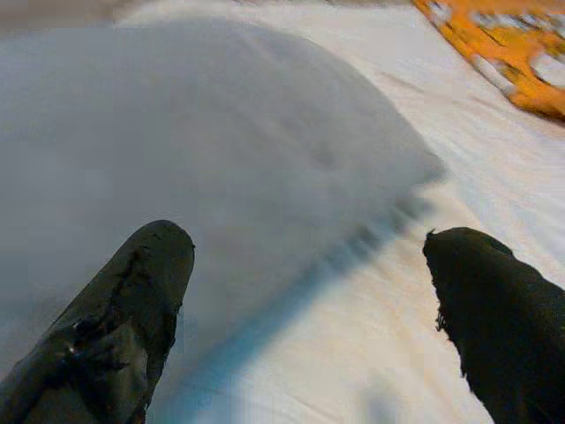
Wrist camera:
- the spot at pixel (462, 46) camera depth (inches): 26
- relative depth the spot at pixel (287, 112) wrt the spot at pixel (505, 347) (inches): 5
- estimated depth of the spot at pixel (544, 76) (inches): 22
